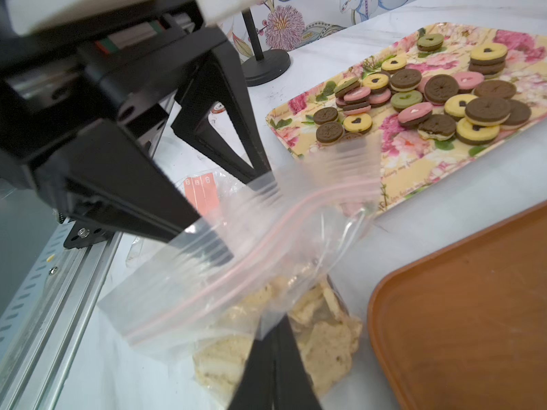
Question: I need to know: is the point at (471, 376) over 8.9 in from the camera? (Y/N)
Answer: N.

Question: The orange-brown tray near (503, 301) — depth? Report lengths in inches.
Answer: 5.3 in, roughly.

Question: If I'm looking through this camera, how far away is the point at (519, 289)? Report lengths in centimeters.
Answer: Depth: 13.6 cm.

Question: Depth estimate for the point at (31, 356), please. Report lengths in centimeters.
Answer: Around 21.6 cm.

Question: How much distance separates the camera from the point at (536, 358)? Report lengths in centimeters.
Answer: Maybe 11.9 cm.

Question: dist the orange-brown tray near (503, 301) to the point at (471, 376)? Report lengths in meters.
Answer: Around 0.046 m.

